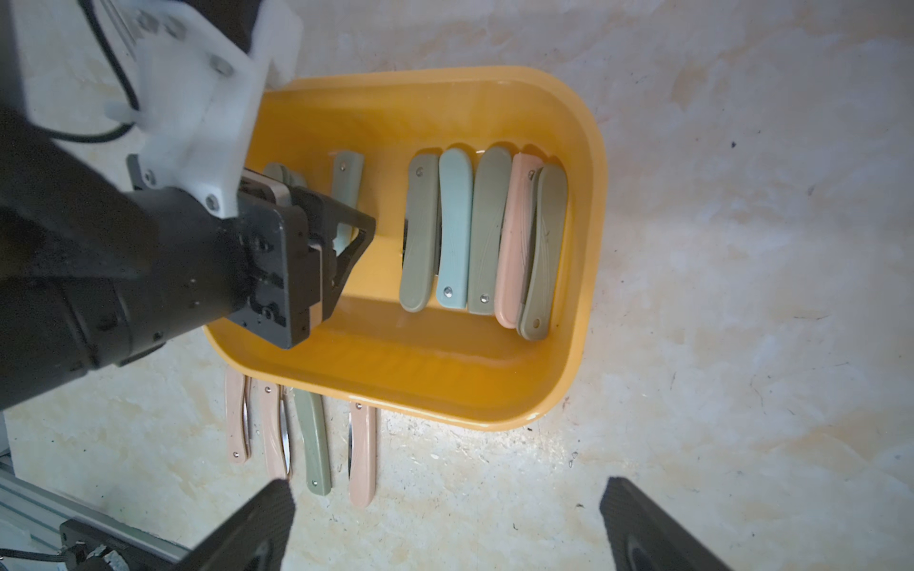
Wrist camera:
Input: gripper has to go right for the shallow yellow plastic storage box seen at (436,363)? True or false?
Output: false
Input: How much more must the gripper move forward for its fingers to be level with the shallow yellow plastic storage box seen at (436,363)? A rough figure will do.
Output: 0.12 metres
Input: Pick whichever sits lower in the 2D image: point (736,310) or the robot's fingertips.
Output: the robot's fingertips
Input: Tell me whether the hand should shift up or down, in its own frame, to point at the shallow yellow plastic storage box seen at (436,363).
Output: down
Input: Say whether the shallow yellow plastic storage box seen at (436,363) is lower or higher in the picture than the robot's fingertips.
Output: higher
